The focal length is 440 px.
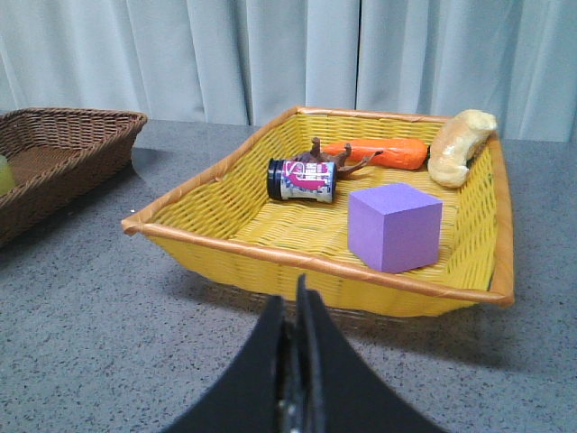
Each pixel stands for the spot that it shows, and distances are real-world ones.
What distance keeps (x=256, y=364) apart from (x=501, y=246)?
297 mm

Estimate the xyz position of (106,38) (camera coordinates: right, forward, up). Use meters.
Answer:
(-0.329, 0.824, 0.308)

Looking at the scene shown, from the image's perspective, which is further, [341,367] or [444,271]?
[444,271]

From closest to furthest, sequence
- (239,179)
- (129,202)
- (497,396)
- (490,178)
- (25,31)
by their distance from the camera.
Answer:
(497,396) < (490,178) < (239,179) < (129,202) < (25,31)

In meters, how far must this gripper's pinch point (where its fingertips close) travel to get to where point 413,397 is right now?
0.224

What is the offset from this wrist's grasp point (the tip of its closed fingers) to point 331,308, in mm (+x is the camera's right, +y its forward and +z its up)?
(36, 263, -55)

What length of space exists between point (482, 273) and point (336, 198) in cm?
24.5

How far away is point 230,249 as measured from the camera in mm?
329

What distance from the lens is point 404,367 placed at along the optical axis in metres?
0.323

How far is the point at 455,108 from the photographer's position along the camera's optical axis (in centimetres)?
72.7

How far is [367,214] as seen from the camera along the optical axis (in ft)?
1.274

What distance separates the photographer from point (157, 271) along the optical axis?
43.4 centimetres

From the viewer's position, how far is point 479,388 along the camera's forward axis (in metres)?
0.306

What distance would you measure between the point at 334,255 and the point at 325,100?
406mm

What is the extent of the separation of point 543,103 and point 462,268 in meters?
0.466

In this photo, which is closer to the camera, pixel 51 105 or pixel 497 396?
pixel 497 396

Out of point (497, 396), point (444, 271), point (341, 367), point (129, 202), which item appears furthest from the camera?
point (129, 202)

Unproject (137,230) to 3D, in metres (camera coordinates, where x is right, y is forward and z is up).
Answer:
(-0.117, 0.351, -0.019)

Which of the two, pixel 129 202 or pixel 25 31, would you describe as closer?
pixel 129 202

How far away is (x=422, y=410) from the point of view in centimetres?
29.2

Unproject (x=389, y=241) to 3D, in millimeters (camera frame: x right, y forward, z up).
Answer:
(88, 379, -30)

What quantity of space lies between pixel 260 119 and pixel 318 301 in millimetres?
733

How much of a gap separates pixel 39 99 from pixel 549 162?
0.941m

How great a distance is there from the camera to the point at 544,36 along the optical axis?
646 millimetres

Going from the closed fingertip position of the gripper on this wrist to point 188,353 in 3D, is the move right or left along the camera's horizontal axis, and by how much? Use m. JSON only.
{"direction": "left", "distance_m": 0.077}

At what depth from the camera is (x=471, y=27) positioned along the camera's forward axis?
0.664m

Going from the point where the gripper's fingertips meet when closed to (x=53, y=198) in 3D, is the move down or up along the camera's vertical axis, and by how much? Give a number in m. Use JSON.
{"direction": "up", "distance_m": 0.041}
